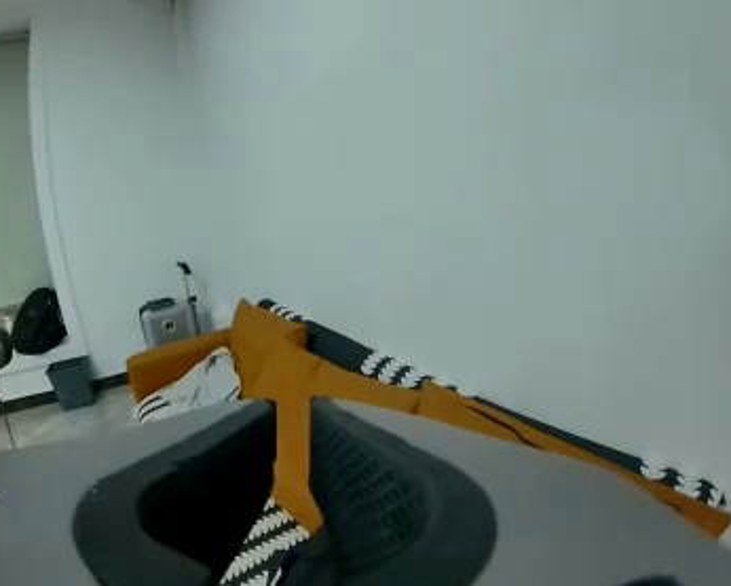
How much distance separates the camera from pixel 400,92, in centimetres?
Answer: 70.6
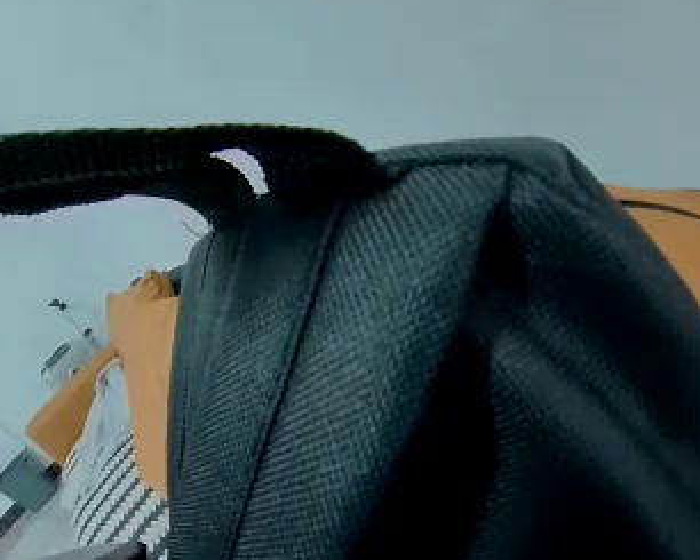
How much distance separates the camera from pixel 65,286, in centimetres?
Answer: 164.3
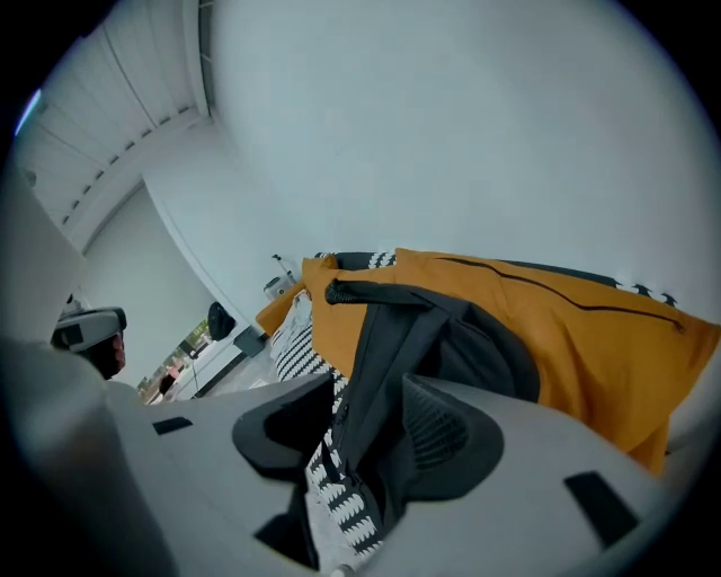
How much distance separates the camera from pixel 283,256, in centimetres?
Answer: 211.5
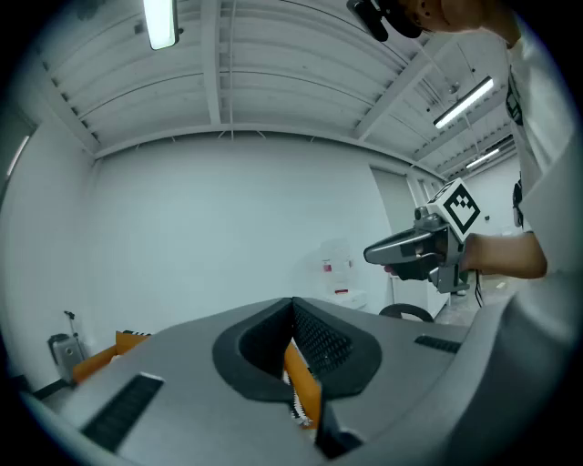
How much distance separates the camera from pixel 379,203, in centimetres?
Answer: 196.7
